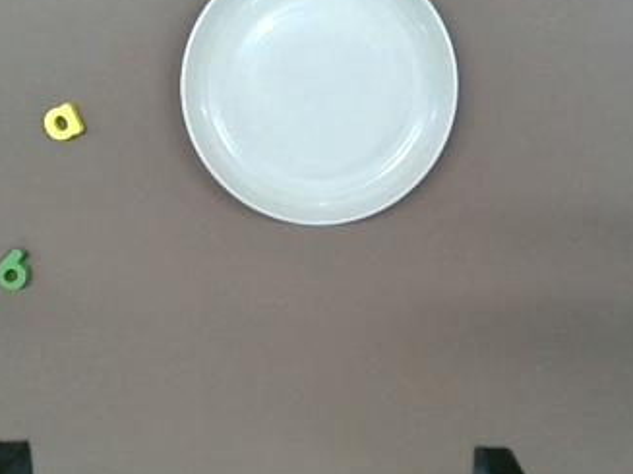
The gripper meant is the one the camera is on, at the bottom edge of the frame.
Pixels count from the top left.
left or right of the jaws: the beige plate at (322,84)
right

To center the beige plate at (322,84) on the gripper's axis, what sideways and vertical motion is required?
right 2.5 cm, up 9.2 cm

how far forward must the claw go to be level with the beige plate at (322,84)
40.6 cm

